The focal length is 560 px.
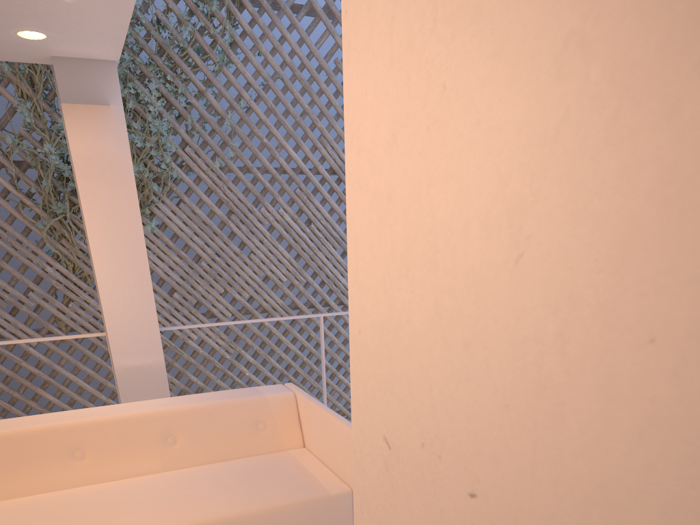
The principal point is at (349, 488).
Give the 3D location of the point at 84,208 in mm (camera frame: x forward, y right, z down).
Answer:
(1523, -719, -760)

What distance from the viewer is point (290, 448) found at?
159cm

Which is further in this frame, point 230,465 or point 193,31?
point 193,31

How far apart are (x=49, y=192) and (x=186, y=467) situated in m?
2.13

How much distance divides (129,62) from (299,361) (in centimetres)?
265

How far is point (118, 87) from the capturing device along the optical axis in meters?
1.46

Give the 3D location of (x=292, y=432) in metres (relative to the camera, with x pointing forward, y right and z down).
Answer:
(1.58, -0.16, -0.16)

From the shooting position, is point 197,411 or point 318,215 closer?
point 197,411

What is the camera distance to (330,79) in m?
3.23

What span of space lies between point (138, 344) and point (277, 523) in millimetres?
824

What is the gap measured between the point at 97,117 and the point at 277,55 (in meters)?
3.47

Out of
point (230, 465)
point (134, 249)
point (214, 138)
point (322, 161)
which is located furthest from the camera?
point (214, 138)

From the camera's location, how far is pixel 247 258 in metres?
3.33

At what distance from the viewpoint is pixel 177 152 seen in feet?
9.69

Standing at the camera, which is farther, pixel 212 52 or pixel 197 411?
pixel 212 52

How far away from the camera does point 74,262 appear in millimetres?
2891

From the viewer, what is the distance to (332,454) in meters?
1.41

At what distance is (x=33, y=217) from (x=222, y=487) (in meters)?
2.35

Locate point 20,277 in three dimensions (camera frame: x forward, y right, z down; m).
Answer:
(2.79, -1.64, -1.05)

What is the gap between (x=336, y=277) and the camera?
12.1 feet

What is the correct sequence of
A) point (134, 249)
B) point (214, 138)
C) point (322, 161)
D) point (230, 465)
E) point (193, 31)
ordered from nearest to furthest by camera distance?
1. point (230, 465)
2. point (134, 249)
3. point (193, 31)
4. point (322, 161)
5. point (214, 138)

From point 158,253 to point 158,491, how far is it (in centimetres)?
226

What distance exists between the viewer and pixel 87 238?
1.62 metres
